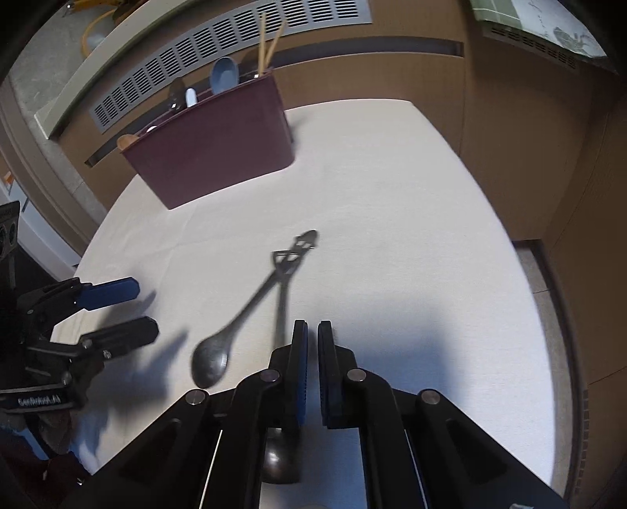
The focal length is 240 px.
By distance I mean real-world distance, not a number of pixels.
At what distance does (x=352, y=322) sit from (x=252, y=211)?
13.7cm

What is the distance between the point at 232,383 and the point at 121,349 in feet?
0.240

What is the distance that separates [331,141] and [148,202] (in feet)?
0.932

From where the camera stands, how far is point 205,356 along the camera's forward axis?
0.462 ft

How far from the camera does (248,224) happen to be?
203mm

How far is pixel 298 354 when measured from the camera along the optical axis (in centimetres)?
9.6

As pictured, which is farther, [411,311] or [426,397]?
[411,311]

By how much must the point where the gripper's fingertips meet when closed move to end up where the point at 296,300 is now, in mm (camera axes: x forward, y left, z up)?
(21, 11, 15)

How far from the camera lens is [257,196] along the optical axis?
22.4 centimetres

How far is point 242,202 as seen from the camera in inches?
8.85

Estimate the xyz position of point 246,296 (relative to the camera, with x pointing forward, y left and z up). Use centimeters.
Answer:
(16.0, 4.5, -2.1)

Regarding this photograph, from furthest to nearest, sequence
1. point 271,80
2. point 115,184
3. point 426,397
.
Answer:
point 115,184 → point 271,80 → point 426,397

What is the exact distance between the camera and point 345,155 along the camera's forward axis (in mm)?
231

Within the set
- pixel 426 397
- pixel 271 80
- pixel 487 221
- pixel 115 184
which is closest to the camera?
pixel 426 397

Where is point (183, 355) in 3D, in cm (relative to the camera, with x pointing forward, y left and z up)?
(14.4, 9.1, -6.3)

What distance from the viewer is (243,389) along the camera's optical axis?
70 millimetres

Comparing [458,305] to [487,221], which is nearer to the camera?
[458,305]

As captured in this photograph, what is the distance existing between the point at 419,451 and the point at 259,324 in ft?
0.384

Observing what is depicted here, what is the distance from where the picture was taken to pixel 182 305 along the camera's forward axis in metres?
0.170

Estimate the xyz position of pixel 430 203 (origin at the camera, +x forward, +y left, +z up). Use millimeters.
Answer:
(170, -93, 49)

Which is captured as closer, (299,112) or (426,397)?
(426,397)

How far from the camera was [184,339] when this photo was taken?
152mm

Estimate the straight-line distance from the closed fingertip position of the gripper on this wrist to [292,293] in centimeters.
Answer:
3.4

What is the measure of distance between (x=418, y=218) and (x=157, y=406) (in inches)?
9.27

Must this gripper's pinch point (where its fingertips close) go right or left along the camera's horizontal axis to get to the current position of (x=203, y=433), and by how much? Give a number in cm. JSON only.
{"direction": "left", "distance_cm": 3.4}

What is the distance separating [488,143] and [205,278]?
530 mm

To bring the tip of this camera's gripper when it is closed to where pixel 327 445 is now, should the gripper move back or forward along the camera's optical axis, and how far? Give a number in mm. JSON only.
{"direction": "back", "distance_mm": 32}
